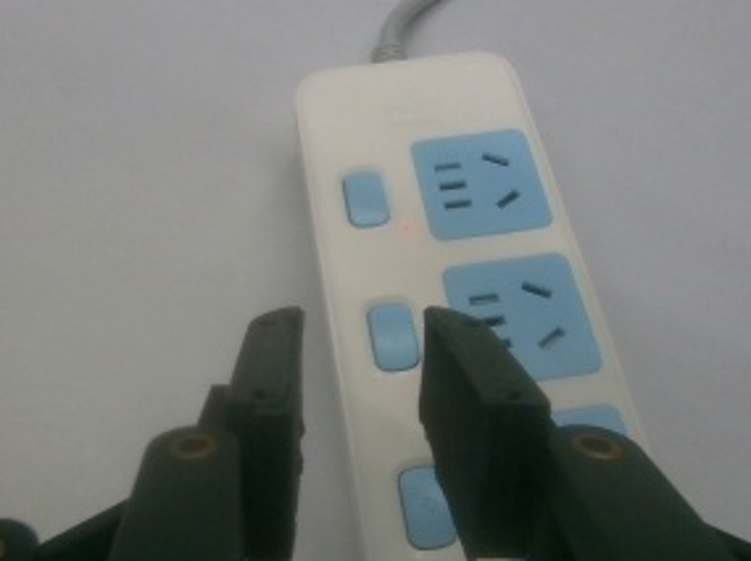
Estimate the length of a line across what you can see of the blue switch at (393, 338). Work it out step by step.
True span ~ 1.8 cm
Endpoints: (387, 303), (399, 371)
Span in the image = sqrt((399 - 387)**2 + (371 - 303)**2) = 69 px
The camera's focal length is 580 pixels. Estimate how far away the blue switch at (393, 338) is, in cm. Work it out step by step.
Depth = focal length * true span / span in the image = 580 * 1.8 / 69 = 15.1 cm
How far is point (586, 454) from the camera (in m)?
0.067
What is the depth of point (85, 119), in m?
0.212
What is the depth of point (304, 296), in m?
0.184
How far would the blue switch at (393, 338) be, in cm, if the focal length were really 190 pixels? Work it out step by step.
Depth = focal length * true span / span in the image = 190 * 1.8 / 69 = 5.0 cm
